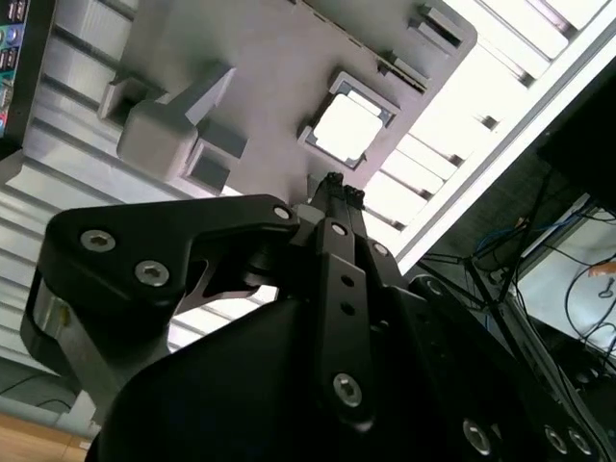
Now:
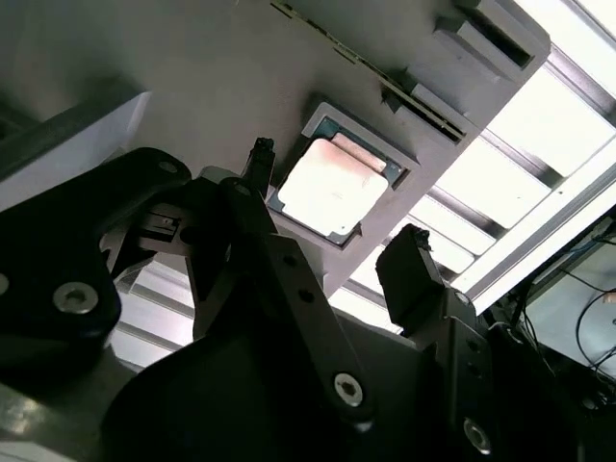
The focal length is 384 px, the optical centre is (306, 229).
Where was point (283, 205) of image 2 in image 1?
[316, 139]
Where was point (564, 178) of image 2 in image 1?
[497, 122]
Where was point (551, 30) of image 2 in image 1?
[479, 26]
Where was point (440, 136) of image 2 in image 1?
[413, 91]
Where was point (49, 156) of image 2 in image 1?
[206, 93]
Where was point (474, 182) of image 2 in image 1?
[439, 126]
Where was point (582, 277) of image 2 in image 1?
[568, 252]
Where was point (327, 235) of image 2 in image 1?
[344, 160]
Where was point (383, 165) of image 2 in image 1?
[379, 111]
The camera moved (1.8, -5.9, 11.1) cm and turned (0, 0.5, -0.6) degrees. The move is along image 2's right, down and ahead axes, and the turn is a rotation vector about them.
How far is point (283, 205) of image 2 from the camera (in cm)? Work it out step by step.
In image 1: (316, 139)
Lens distortion: small
With the camera's turn undone = (316, 139) rotated by (0, -0.5, 0.6) degrees = (314, 139)
Parallax in y = 139 - 205 = -66 px
Pixels from centre = 139 - 229 = -90 px
Depth = (focal length × move down - pixels from centre × move ahead) / parallax = (384 × (-5.9) - (-90) × 11.1) / (-66) = (-2265.6 - (-999)) / (-66) = -1266.6 / (-66) = 19.2 cm
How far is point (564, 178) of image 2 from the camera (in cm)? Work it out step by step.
In image 1: (497, 122)
Lens distortion: small
With the camera's turn undone = (497, 122) rotated by (0, -0.5, 0.6) degrees = (494, 124)
Parallax in x = 494 - 564 = -70 px
Pixels from centre = 494 - 306 = 188 px
Depth = (focal length × move right - pixels from centre × move ahead) / parallax = (384 × 1.8 - 188 × 11.1) / (-70) = (691.2 - 2086.8) / (-70) = -1395.6 / (-70) = 19.9 cm
